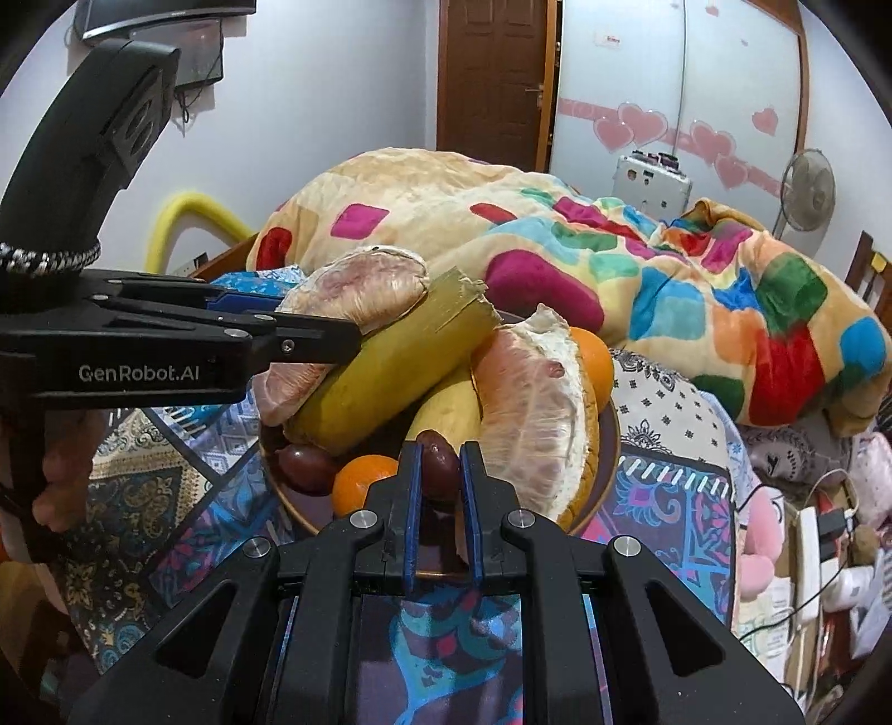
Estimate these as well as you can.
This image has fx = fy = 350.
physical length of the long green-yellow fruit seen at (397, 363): 10 cm
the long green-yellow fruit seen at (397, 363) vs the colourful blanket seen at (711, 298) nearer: The long green-yellow fruit
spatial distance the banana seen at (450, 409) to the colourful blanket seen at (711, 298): 50 cm
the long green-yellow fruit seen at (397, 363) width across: 3 cm
